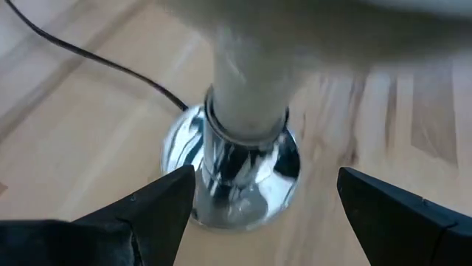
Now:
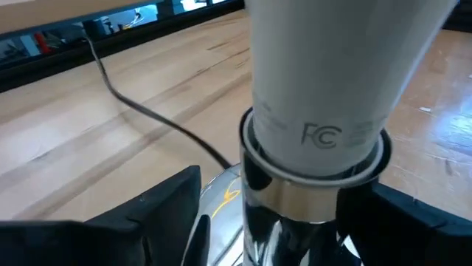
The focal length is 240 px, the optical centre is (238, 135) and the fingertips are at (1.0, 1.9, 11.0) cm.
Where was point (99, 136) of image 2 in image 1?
[12, 65]
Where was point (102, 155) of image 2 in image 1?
[29, 84]
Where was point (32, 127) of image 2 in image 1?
out of view
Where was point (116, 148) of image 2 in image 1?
[40, 76]
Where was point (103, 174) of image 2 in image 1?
[37, 103]
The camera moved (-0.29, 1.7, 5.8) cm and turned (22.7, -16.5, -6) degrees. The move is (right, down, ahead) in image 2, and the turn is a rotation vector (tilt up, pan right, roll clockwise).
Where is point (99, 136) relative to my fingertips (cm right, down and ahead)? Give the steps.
Same point in image 1: (12, 65)
Lens distortion: small
With the camera's turn undone = (12, 65) rotated by (-22.7, 16.5, 6) degrees = (125, 151)
Shift in x = 125 - 99 = 26 px
Pixels from centre = 125 - 238 = -113 px
Depth = (focal length * move right - pixels from centre * move ahead) / shift = (240 * (-0.29) - (-113) * 5.8) / 26 = (-69.6 - (-655.4)) / 26 = 585.8 / 26 = 22.5 cm
Right of the camera: about -13.2 cm
Down from the camera: about 0.1 cm
From the fingertips = (right, down, depth) - fingertips = (-13.2, 0.1, 22.5) - (1.0, 1.9, 11.0) = (-14.2, -1.8, 11.5) cm
Between the fingers? no
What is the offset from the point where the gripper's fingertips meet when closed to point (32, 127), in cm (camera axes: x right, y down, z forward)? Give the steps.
Same point in image 1: out of view, so can't triangulate
Estimated depth: about 23.6 cm
Right of the camera: about -20.6 cm
Down from the camera: about -0.8 cm
From the fingertips = (right, down, depth) - fingertips = (-20.6, -0.8, 23.6) - (1.0, 1.9, 11.0) = (-21.6, -2.7, 12.6) cm
Between the fingers? no
